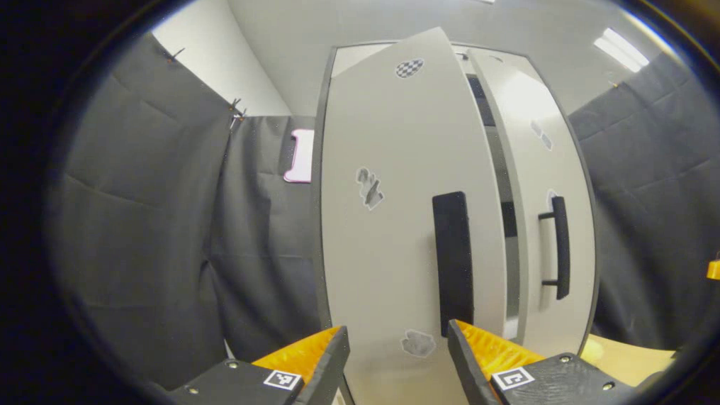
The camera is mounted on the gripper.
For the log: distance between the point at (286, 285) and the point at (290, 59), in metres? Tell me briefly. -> The Euclidean distance from the point at (286, 285) to the point at (290, 59) measures 2.49 metres.
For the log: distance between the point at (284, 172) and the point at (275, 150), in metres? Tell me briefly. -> The Euclidean distance from the point at (284, 172) to the point at (275, 150) measures 0.16 metres.
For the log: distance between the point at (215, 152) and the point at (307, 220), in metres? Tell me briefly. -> The Euclidean distance from the point at (215, 152) to the point at (307, 220) measures 0.63 metres.
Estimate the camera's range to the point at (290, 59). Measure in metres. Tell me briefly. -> In camera coordinates, the point at (290, 59) has a depth of 1.95 metres.
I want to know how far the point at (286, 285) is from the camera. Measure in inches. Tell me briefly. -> Seen from the camera, the point at (286, 285) lies at a depth of 33 inches.
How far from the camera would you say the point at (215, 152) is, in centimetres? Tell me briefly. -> From the viewpoint of this photo, the point at (215, 152) is 94 centimetres away.
